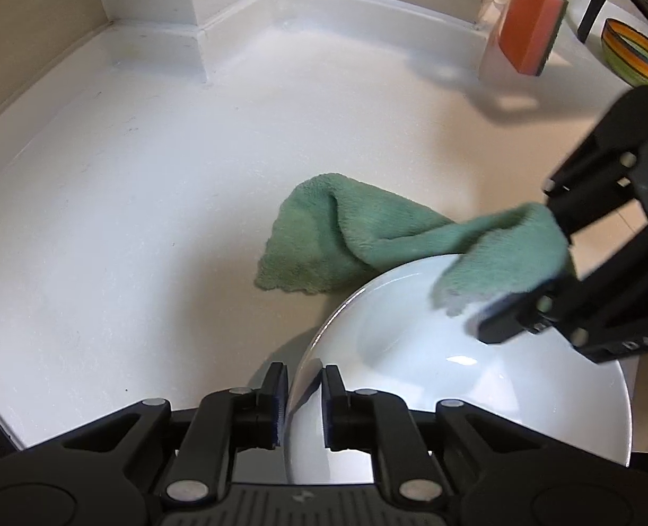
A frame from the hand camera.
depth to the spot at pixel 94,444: 0.07m
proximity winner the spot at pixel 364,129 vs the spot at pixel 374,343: The spot at pixel 374,343
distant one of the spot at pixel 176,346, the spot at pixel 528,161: The spot at pixel 528,161
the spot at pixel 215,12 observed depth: 0.34m
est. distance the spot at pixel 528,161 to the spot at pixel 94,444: 0.37m
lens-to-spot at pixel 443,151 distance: 0.32m
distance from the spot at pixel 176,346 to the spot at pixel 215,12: 0.33m
